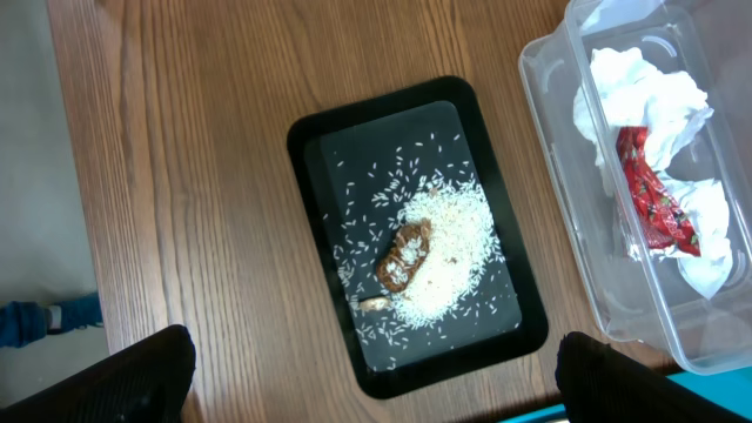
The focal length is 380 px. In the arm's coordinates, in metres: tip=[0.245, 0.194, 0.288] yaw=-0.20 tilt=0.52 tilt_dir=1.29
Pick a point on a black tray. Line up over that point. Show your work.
Black tray: pixel (424, 118)
Spot straight below the gripper: (363, 264)
Gap right in the picture ≈ 0.062 m
Gap up in the picture ≈ 0.153 m
Picture right, in the arm's axes = (cos(yaw), sin(yaw)) = (cos(-0.20), sin(-0.20)) = (0.980, -0.199)
Picture up, in the arm's axes = (-sin(yaw), cos(yaw)) = (0.199, 0.980)
Move = gap right × picture right + gap up × picture up = 0.062 × (0.980, -0.199) + 0.153 × (0.199, 0.980) = (0.091, 0.138) m
Goal = tip + move = (0.245, 0.194) + (0.091, 0.138) = (0.336, 0.332) m
Distance to move = √(0.091² + 0.138²) = 0.165 m
Lined up already (within 0.02 m)? 0.165 ≥ 0.02, so no
